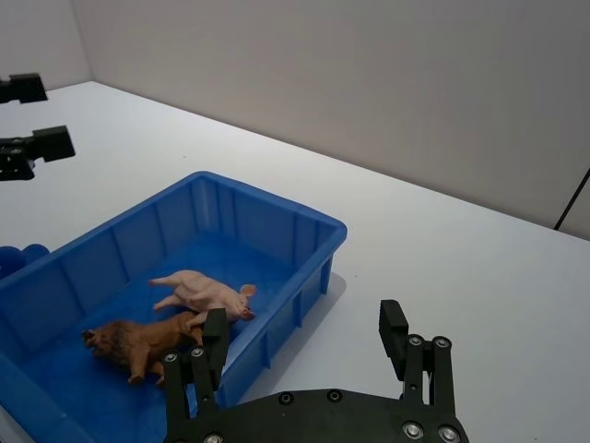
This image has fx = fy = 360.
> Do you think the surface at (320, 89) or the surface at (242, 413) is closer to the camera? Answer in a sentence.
The nearer one is the surface at (242, 413).
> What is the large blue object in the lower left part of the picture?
An open bin
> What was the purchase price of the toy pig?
The photo cannot show what the toy pig cost.
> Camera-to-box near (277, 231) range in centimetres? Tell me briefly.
Approximately 35.9 cm.
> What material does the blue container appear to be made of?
The blue container appears to be made of plastic.
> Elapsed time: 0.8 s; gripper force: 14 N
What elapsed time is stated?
0.8 s
